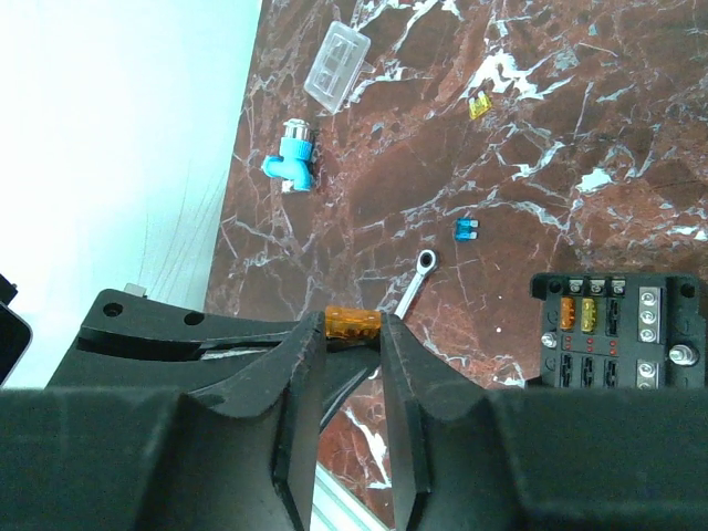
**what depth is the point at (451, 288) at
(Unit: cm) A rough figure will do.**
Roughly 36 centimeters from the viewpoint.

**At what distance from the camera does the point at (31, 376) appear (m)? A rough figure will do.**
Maybe 0.65 meters.

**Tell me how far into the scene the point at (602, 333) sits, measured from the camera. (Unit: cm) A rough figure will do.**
It's roughly 25 centimeters from the lens.

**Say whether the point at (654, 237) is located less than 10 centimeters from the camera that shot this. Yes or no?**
no

